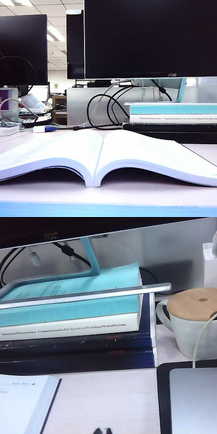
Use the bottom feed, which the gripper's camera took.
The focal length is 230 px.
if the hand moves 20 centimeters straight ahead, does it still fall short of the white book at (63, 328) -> Yes
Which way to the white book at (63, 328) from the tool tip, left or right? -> left
